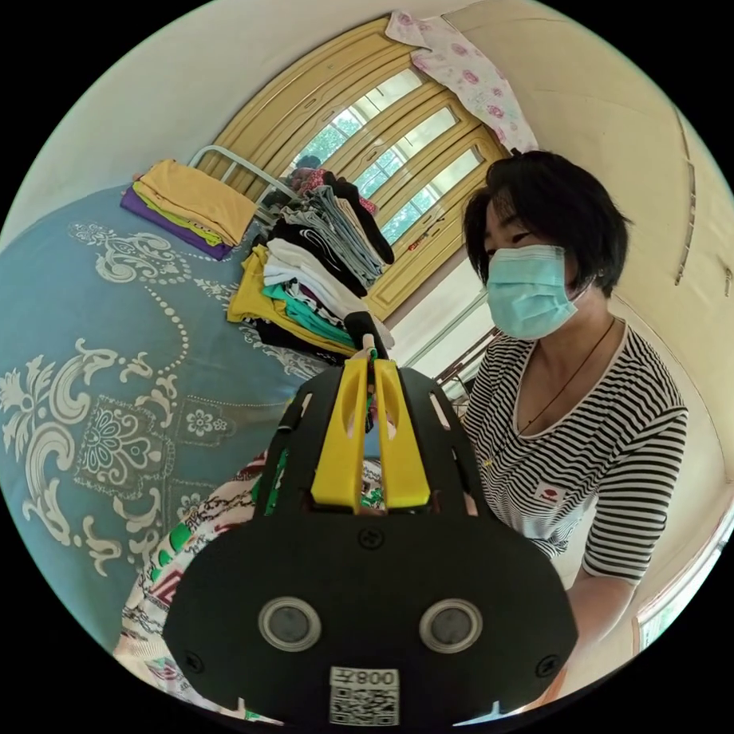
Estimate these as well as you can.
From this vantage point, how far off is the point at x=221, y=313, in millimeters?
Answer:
Roughly 408 mm.
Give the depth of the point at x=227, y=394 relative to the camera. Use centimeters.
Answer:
Roughly 31.5 cm.
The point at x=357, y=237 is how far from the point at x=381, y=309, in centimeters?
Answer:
Roughly 137.2 cm.
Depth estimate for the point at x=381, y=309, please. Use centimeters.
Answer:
Roughly 205.9 cm.
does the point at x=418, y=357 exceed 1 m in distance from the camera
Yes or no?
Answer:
Yes.
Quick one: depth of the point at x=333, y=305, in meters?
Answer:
Roughly 0.498 m.
